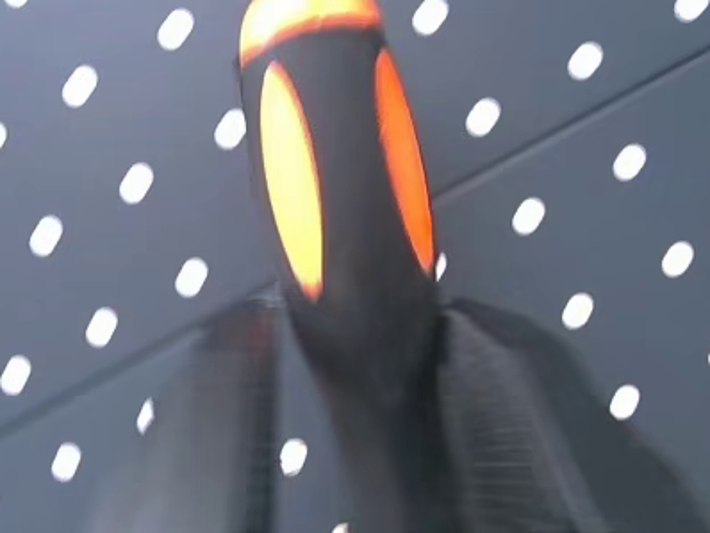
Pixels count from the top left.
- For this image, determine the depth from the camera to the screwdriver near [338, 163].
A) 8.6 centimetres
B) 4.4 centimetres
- A) 8.6 centimetres
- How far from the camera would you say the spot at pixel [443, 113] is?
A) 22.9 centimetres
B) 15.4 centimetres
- B) 15.4 centimetres
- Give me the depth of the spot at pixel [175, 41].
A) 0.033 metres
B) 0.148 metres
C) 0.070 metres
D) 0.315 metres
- B) 0.148 metres
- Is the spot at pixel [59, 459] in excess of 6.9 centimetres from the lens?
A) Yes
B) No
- A) Yes
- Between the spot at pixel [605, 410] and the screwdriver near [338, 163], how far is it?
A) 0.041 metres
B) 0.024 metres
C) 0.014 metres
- A) 0.041 metres
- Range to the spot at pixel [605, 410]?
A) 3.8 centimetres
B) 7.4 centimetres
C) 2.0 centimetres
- B) 7.4 centimetres
